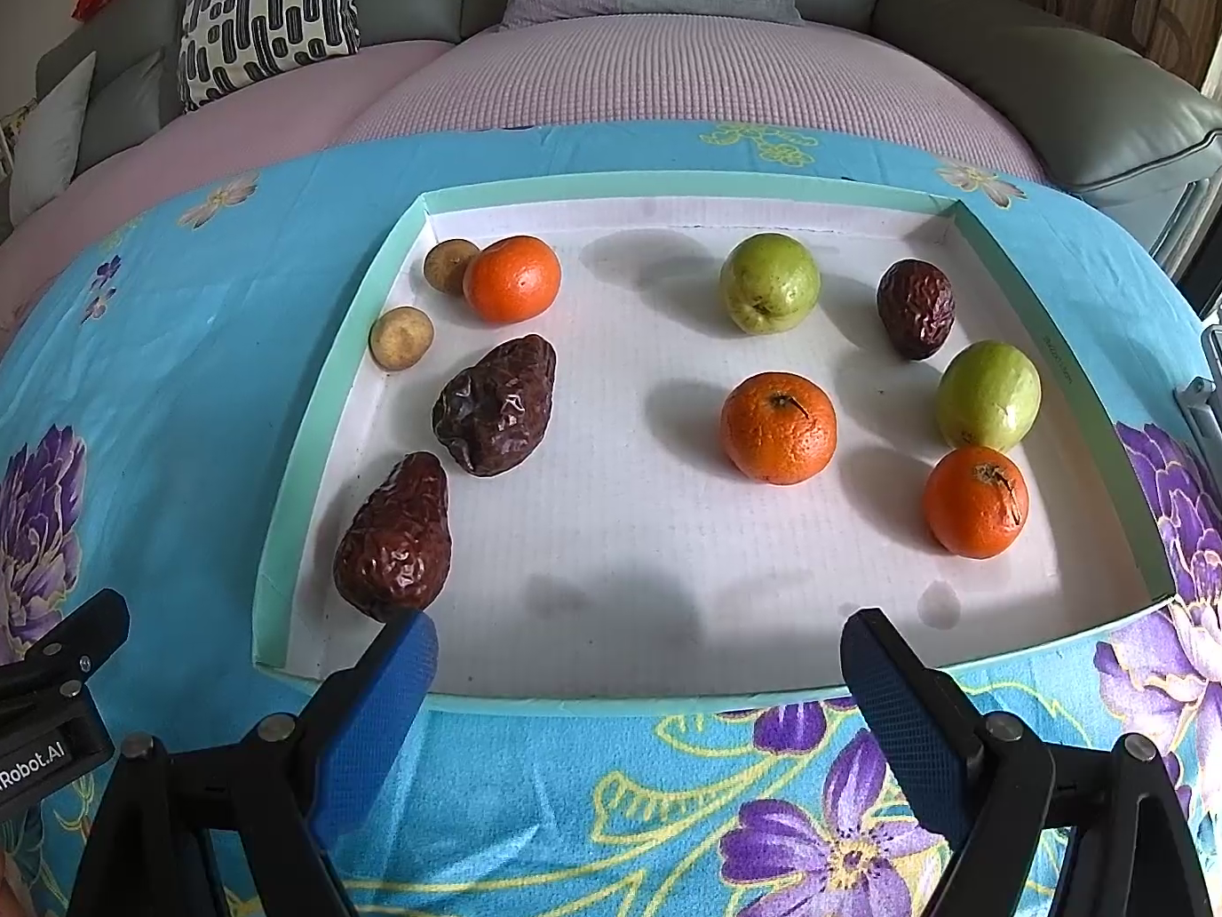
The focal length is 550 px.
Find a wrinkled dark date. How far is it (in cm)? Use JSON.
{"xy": [492, 413], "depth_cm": 15.3}
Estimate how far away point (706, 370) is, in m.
0.199
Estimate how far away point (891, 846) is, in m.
0.111
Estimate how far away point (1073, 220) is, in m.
0.290
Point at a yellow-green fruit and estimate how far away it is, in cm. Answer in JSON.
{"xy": [403, 333], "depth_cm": 19.0}
